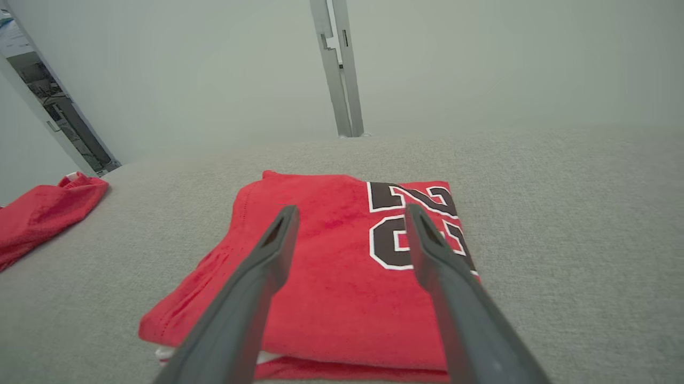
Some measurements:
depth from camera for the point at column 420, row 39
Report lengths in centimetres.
About 59.2 cm.
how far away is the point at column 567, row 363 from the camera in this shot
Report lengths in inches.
5.7 in from the camera.
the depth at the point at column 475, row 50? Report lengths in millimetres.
Maybe 579 mm.
